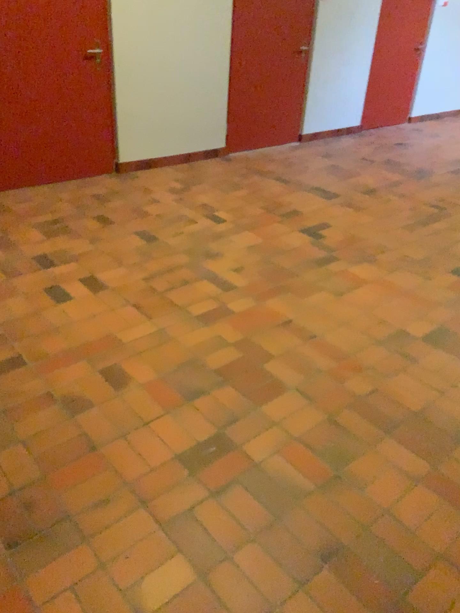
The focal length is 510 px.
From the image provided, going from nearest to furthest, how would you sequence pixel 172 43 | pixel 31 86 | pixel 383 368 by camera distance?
1. pixel 383 368
2. pixel 31 86
3. pixel 172 43

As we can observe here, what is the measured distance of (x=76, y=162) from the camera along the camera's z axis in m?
4.41

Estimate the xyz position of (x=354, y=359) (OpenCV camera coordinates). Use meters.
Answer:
(0.59, 0.28, 2.43)

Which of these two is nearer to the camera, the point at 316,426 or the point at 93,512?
the point at 93,512

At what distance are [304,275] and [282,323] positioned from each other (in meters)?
0.59

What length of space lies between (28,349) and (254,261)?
151cm

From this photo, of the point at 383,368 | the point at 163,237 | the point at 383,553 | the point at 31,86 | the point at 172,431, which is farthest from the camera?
the point at 31,86

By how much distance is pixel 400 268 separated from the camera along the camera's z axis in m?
3.32

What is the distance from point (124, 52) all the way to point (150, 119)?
61 centimetres

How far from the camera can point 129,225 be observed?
3.67 meters

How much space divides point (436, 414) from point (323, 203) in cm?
258

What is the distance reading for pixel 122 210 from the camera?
390 centimetres

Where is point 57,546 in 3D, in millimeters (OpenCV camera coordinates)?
(-508, 730, 1522)

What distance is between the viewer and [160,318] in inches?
104

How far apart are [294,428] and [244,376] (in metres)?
0.37

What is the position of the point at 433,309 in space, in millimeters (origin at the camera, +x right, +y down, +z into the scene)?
(1149, 51, 2883)

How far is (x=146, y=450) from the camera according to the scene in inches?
73.3

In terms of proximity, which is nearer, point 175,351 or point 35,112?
point 175,351

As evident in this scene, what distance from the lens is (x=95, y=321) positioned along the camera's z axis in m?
2.59

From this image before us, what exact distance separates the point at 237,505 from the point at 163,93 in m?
3.95

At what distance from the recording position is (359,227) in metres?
3.91

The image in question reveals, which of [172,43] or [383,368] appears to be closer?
[383,368]

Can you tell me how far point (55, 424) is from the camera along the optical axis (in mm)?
1951
